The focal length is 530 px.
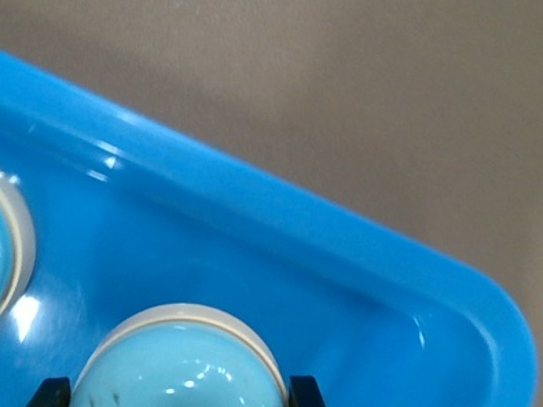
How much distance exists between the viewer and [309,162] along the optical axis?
18.7 cm

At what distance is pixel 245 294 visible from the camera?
186mm

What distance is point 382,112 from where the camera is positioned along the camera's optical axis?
0.617ft

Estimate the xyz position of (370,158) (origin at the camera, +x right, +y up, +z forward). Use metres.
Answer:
(0.034, 0.015, 0.189)

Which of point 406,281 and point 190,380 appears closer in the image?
point 190,380

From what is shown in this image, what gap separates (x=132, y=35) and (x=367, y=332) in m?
0.131

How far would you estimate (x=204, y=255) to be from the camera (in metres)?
0.182

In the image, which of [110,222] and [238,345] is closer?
[238,345]

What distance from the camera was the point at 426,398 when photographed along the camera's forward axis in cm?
18.9

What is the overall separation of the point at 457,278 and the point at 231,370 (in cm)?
7.6

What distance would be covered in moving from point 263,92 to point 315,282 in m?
0.068

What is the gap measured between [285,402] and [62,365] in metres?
0.088

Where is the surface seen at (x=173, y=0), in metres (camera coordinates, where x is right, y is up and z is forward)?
(-0.033, 0.068, 0.175)

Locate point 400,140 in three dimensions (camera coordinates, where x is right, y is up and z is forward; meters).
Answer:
(0.044, 0.022, 0.190)

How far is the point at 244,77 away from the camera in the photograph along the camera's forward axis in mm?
181

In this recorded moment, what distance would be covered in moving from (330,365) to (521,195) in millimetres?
90

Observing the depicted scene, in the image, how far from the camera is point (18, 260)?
0.158 m

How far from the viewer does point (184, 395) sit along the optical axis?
122mm

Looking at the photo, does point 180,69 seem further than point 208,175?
Yes

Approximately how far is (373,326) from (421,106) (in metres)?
0.078

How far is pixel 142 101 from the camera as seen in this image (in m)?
0.177

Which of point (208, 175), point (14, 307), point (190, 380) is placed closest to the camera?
point (190, 380)

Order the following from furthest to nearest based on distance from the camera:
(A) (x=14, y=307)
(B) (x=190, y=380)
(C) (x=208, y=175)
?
(A) (x=14, y=307) → (C) (x=208, y=175) → (B) (x=190, y=380)
